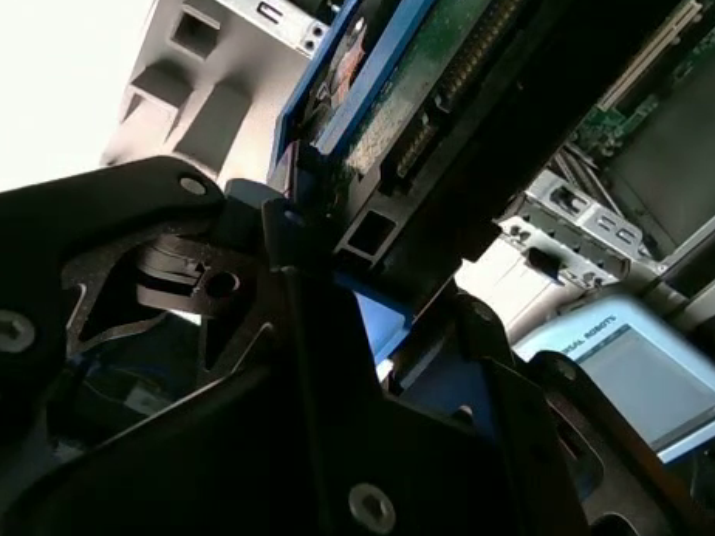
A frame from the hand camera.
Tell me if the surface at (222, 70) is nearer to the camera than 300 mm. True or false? false
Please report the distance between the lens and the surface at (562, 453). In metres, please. Depth: 0.09 m.
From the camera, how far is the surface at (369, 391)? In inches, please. About 3 in from the camera.
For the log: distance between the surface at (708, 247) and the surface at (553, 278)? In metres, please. 0.08 m
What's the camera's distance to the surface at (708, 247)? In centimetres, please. The depth is 34 cm.
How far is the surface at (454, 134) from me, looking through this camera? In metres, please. Maybe 0.11 m.
